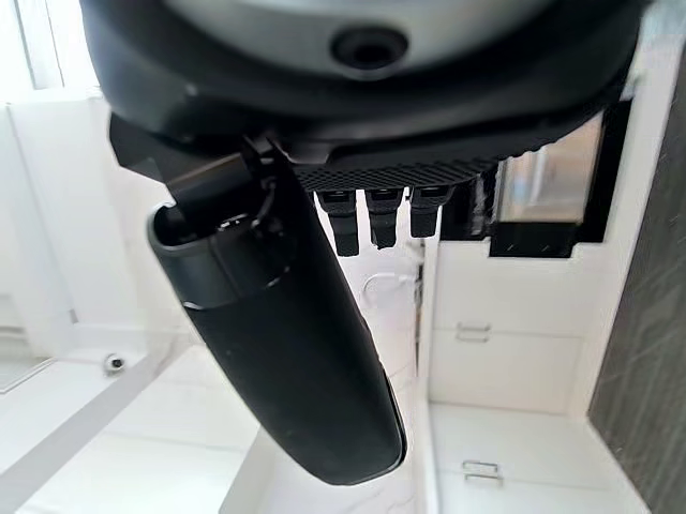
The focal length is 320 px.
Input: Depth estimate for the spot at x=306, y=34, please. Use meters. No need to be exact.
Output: It's 0.04 m away.
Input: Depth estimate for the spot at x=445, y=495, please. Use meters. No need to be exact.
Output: It's 1.14 m away.
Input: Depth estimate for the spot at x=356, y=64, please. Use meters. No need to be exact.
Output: It's 0.05 m away.
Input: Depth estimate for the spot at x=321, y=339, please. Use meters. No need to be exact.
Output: It's 0.07 m away.
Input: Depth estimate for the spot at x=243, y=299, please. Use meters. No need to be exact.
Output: It's 0.06 m away.
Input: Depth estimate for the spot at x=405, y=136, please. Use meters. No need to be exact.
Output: It's 0.06 m away.
